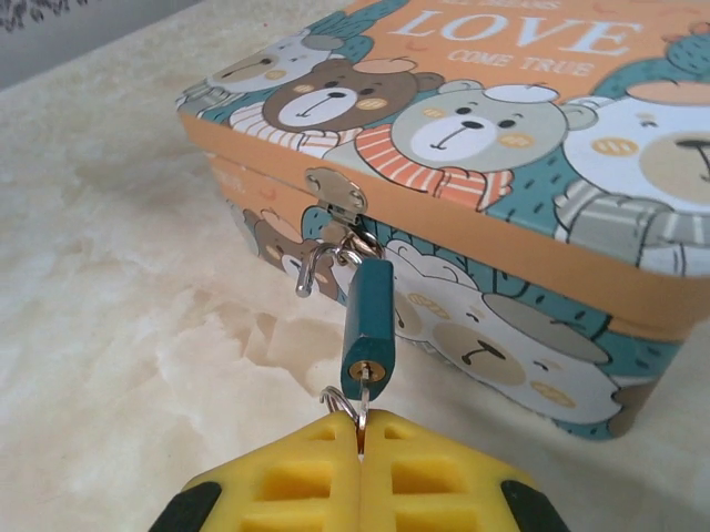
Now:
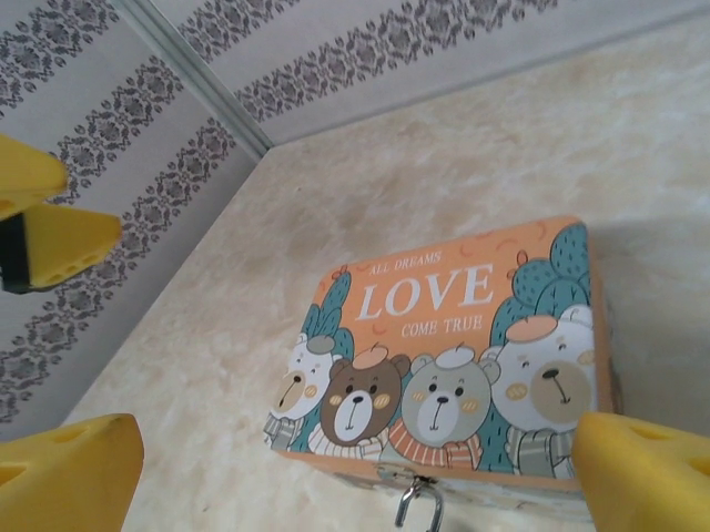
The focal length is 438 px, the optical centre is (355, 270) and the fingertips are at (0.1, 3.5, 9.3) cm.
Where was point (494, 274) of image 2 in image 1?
[640, 33]
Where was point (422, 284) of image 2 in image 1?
[512, 22]
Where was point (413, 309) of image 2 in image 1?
[482, 39]
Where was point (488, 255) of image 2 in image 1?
[641, 17]
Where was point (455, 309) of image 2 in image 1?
[551, 52]
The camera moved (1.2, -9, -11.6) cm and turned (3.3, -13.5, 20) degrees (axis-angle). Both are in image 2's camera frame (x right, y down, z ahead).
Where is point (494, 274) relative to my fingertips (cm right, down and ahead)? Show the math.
Match in image 1: (640, 33)
Lens distortion: small
Corrected for the turn = (640, 33) rotated by (-3.3, 13.5, -20) degrees = (680, -87)
Shift in y = -87 − 274 = -361 px
Pixels from centre = -87 − 270 = -357 px
Depth = (focal length × move down − pixels from centre × move ahead) / shift = (438 × (-9) − (-357) × (-11.6)) / (-361) = (-3942 − 4141.2) / (-361) = -8083.2 / (-361) = 22.4 cm
Right of the camera = (x − centre x) × depth / focal length = (494 − 355) × 22.4 / 438 = 7.1 cm
Down from the camera = (y − centre y) × depth / focal length = (274 − 270) × 22.4 / 438 = 0.2 cm
From the fingertips = (right, down, depth) − fingertips = (7.1, 0.2, 22.4) − (0.1, 3.5, 9.3) = (7.0, -3.3, 13.1) cm
Would the fingertips close on that exact spot? no
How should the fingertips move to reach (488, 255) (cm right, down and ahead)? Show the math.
Match in image 1: (641, 17)
Lens distortion: small
Corrected for the turn = (641, 17) rotated by (-3.3, 13.5, -20) degrees = (673, -103)
Shift in y = -103 − 255 = -358 px
Pixels from centre = -103 − 270 = -373 px
Depth = (focal length × move down − pixels from centre × move ahead) / shift = (438 × (-9) − (-373) × (-11.6)) / (-358) = (-3942 − 4326.8) / (-358) = -8268.8 / (-358) = 23.1 cm
Right of the camera = (x − centre x) × depth / focal length = (488 − 355) × 23.1 / 438 = 7.0 cm
Down from the camera = (y − centre y) × depth / focal length = (255 − 270) × 23.1 / 438 = -0.8 cm
From the fingertips = (right, down, depth) − fingertips = (7.0, -0.8, 23.1) − (0.1, 3.5, 9.3) = (6.9, -4.3, 13.8) cm
Would the fingertips close on that exact spot? no
